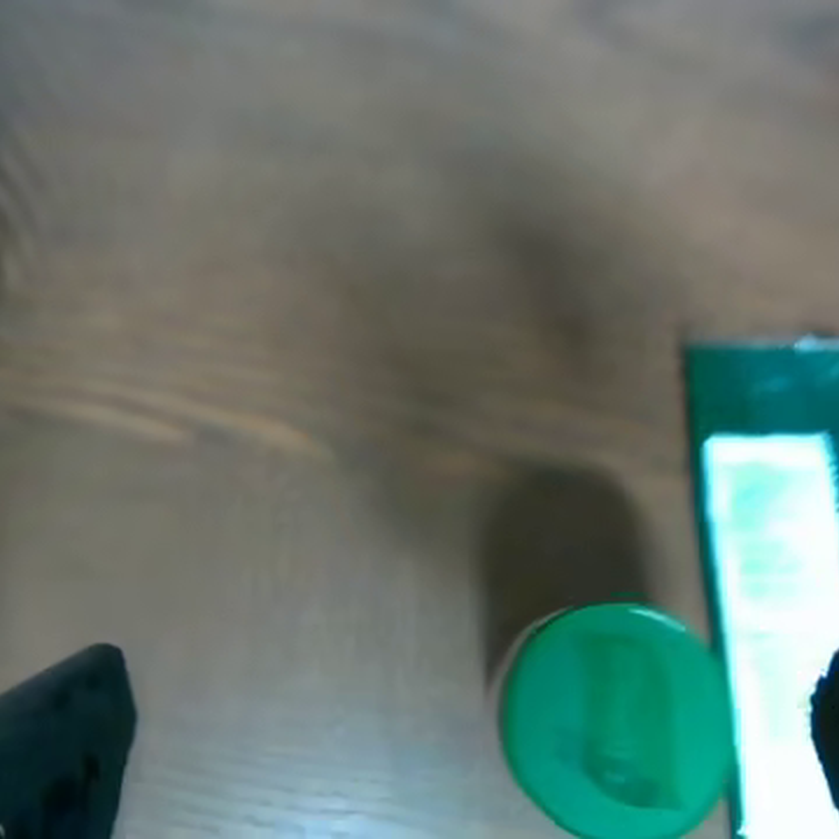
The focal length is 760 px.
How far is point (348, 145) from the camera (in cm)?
36.0
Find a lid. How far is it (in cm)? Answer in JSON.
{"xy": [614, 716], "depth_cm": 20.9}
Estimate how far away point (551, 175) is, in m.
0.358
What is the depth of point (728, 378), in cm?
32.8
